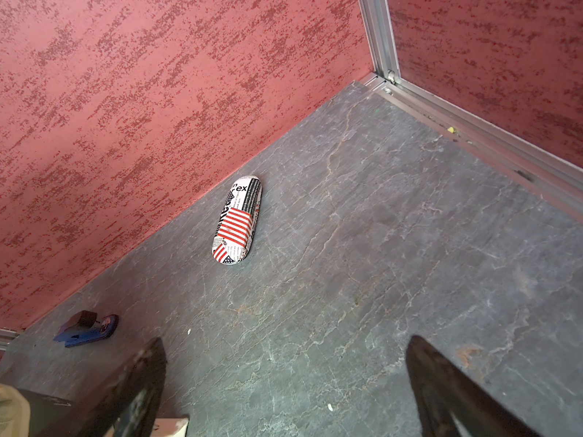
sensor-to-blue stapler at 86,330 distance: 45.1 cm
width across the flag-print case at 237,219: 6.4 cm
depth of the flag-print case at 237,219: 40.2 cm
length of the flag-print case at 237,219: 15.6 cm
